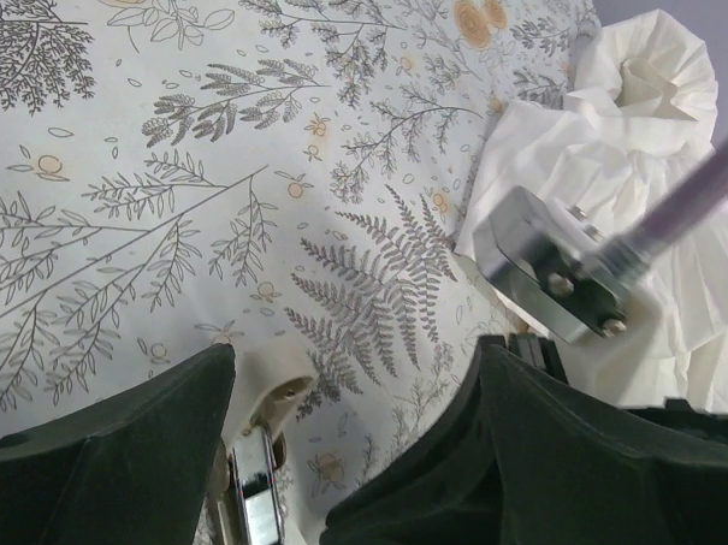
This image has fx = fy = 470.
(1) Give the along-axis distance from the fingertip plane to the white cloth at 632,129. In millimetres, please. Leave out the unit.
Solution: 273
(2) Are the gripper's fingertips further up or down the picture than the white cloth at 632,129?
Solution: down
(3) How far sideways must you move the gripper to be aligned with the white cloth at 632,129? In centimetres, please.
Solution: right: 22.7
